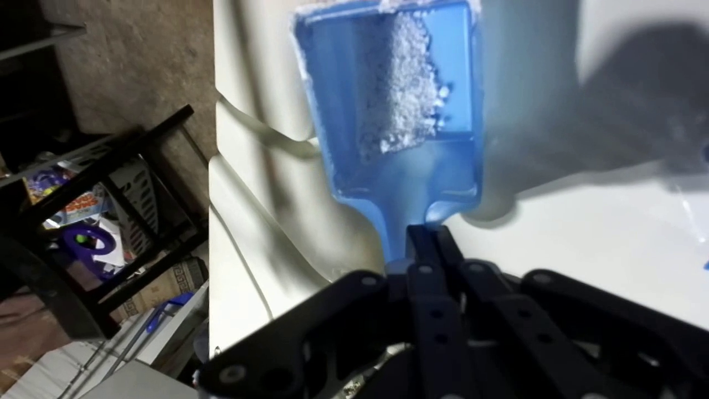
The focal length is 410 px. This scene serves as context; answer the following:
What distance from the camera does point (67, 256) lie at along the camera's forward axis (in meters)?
1.65

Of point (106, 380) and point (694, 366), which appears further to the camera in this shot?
point (106, 380)

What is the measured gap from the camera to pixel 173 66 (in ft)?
4.52

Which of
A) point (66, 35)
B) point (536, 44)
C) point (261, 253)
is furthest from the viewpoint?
point (66, 35)

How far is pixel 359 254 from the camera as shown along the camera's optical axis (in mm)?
263

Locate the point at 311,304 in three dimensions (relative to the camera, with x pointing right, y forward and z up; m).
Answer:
(-0.012, 0.108, -0.027)

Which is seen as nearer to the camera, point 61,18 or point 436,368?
point 436,368

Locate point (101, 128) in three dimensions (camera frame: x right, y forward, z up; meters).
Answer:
(-1.087, 1.729, 0.316)

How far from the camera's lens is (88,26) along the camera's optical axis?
140.5 centimetres

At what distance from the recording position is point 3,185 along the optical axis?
1.33m

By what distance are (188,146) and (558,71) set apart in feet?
5.39

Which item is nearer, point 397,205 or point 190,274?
point 397,205

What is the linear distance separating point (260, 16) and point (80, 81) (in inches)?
68.75

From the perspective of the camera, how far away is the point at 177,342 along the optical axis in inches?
69.57

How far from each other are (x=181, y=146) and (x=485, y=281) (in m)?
1.70

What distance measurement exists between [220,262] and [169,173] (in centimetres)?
149.3

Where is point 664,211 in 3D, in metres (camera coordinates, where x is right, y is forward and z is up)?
(0.130, 0.172, -0.004)

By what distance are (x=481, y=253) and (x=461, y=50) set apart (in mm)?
115

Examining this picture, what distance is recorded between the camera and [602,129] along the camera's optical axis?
0.16 m

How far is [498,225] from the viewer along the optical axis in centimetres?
20.9

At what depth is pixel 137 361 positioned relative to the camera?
161.7 cm

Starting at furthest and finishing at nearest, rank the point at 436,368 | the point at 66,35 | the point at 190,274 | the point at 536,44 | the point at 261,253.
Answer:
the point at 190,274 → the point at 66,35 → the point at 261,253 → the point at 536,44 → the point at 436,368

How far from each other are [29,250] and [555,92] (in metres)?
1.36
